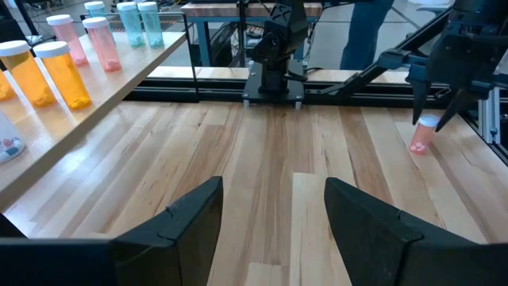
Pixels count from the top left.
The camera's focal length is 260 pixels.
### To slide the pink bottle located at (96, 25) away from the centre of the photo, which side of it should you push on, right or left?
Right.

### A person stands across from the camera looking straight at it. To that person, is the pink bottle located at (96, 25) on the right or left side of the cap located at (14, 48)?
Left.

